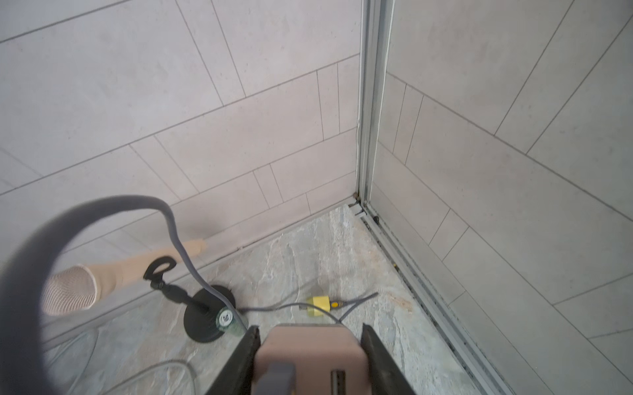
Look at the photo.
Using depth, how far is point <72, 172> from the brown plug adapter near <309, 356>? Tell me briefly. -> Looks like 0.425 m.
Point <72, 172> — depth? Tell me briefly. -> 0.316 m or so.
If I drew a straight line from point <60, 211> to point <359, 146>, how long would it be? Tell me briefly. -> approx 0.545 m
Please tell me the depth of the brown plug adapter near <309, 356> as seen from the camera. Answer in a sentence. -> It's roughly 0.075 m from the lens.
